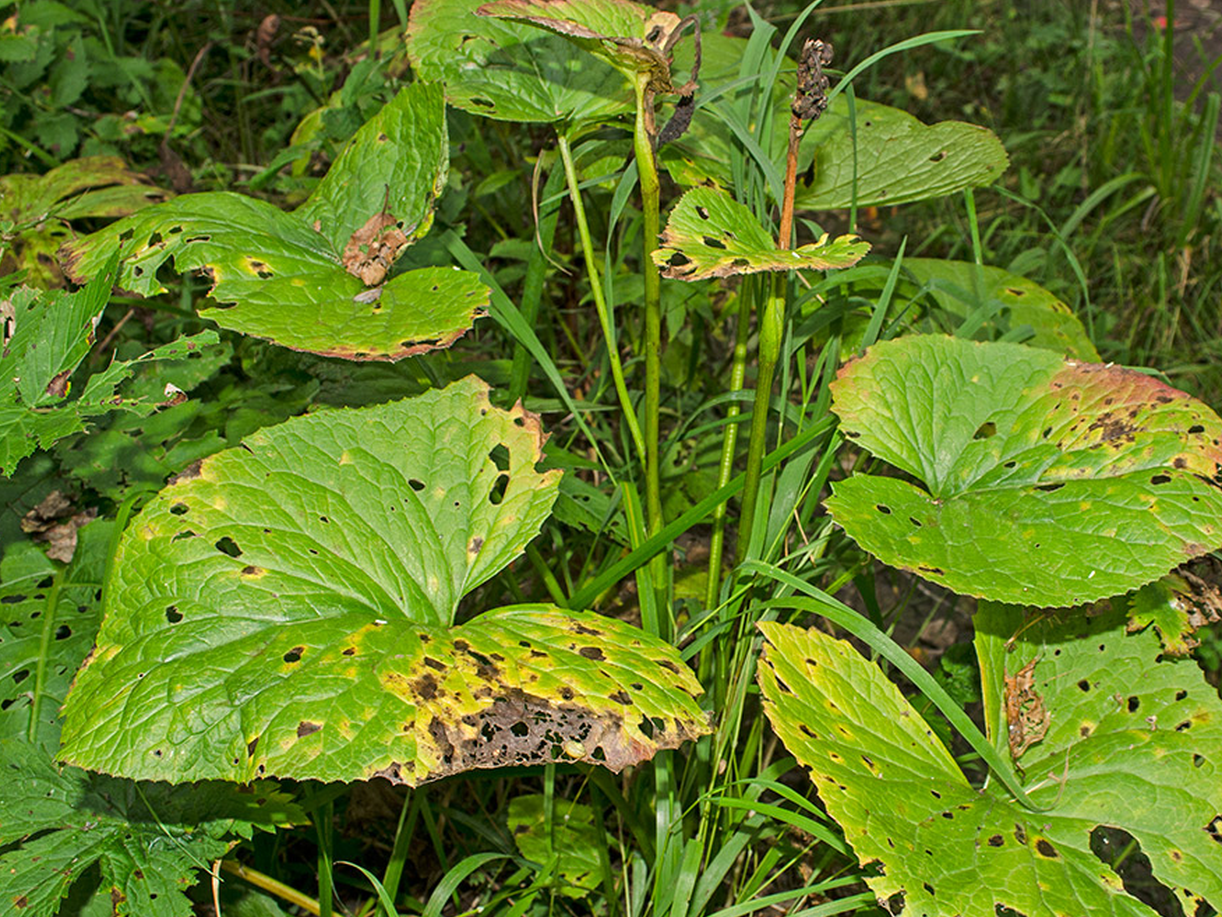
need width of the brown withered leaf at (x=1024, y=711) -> 2.0 centimetres
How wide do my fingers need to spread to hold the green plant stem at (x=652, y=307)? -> 0.8 centimetres
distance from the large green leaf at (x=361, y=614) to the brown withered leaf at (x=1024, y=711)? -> 29.9 centimetres
